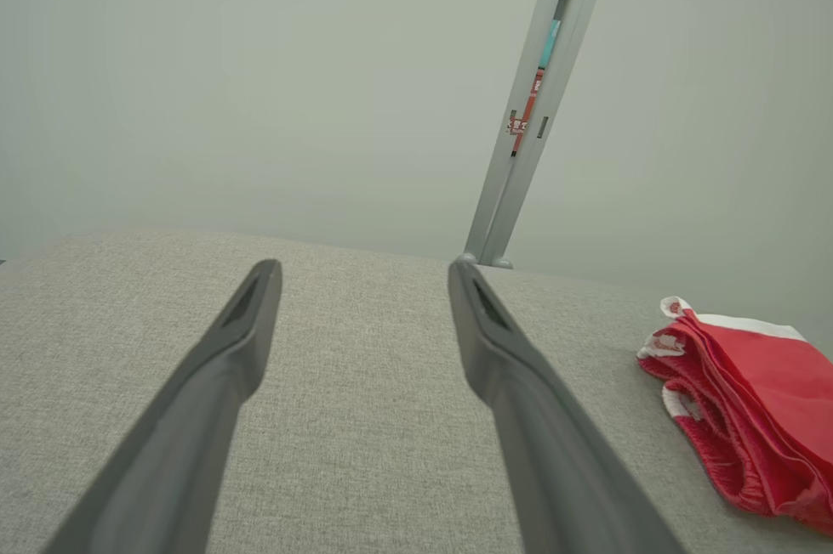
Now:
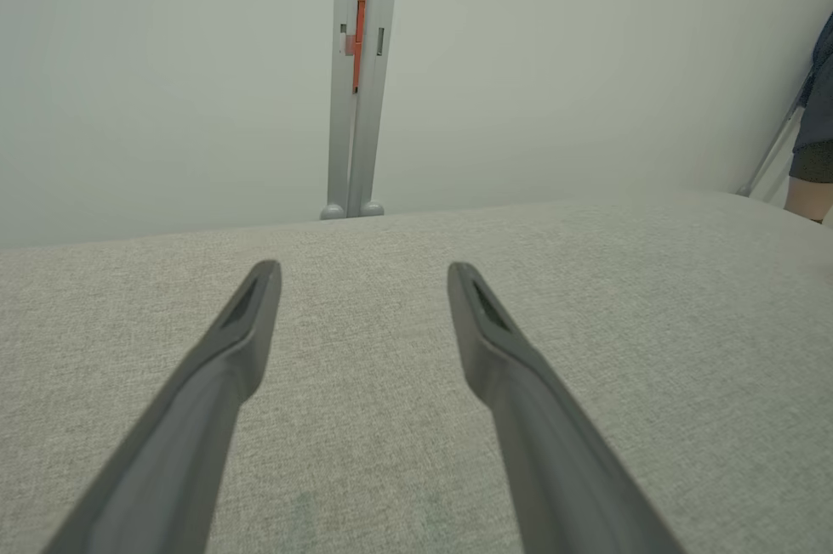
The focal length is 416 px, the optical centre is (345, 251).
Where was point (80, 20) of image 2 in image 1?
[317, 82]
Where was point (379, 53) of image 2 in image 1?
[539, 136]
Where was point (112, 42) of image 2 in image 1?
[334, 100]
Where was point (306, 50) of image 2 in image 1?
[478, 125]
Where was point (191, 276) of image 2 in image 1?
[387, 280]
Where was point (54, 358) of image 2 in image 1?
[312, 308]
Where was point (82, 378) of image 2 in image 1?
[331, 323]
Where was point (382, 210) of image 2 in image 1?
[511, 266]
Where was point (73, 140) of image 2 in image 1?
[286, 164]
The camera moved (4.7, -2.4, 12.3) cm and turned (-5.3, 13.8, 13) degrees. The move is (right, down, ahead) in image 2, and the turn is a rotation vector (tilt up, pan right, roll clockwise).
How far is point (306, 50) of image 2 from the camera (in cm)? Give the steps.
In image 1: (478, 125)
Lens distortion: small
With the camera's turn undone = (478, 125) rotated by (5.3, -13.8, -13) degrees = (342, 72)
Disparity in x = 342 - 306 = 36 px
Pixels from centre = 342 - 345 = -3 px
Depth = (focal length × move right - pixels from centre × move ahead) / disparity = (416 × 4.7 - (-3) × 12.3) / 36 = (1955.2 - (-36.9)) / 36 = 1992.1 / 36 = 55.3 cm
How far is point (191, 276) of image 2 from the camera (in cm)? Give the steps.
In image 1: (387, 280)
Lens distortion: small
With the camera's turn undone = (387, 280) rotated by (5.3, -13.8, -13) degrees = (288, 243)
Disparity in x = 288 - 191 = 97 px
Pixels from centre = 288 - 345 = -57 px
Depth = (focal length × move right - pixels from centre × move ahead) / disparity = (416 × 4.7 - (-57) × 12.3) / 97 = (1955.2 - (-701.1)) / 97 = 2656.3 / 97 = 27.4 cm
